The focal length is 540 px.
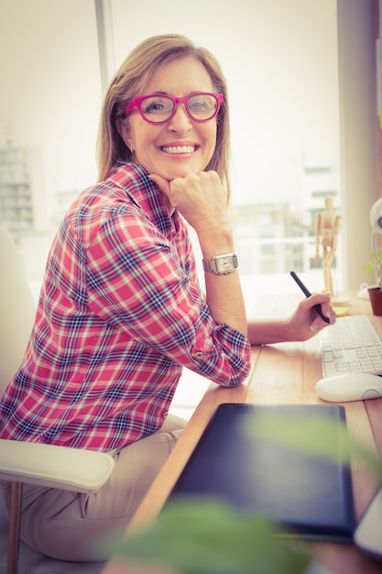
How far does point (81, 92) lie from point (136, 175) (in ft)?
7.18

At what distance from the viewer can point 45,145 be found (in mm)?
3275

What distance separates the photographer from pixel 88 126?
10.3 ft

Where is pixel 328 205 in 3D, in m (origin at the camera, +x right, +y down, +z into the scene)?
(0.48, -0.28, 1.89)

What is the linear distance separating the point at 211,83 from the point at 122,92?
0.70ft

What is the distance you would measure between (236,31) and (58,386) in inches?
96.5

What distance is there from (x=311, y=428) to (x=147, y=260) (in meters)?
0.70

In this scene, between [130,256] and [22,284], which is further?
[22,284]

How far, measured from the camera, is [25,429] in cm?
106

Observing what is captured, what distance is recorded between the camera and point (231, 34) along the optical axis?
9.46 ft

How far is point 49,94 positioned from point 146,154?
2210 millimetres

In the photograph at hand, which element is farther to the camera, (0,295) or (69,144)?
(69,144)

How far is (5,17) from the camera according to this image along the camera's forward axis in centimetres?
307

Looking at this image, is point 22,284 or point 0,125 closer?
point 22,284

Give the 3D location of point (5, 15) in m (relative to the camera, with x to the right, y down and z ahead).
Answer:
(-1.06, -1.55, 3.07)

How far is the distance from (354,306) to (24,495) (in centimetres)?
117

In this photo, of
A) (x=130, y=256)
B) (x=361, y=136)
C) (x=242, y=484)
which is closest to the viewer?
(x=242, y=484)

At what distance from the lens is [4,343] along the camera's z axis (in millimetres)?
1186

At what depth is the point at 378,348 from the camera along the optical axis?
116 cm

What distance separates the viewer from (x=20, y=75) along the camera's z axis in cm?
320

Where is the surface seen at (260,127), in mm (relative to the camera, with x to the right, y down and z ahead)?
(399, -911, 3080)

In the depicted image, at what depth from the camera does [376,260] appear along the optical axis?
1760 mm

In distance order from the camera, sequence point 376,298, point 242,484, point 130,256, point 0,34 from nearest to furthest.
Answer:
point 242,484, point 130,256, point 376,298, point 0,34
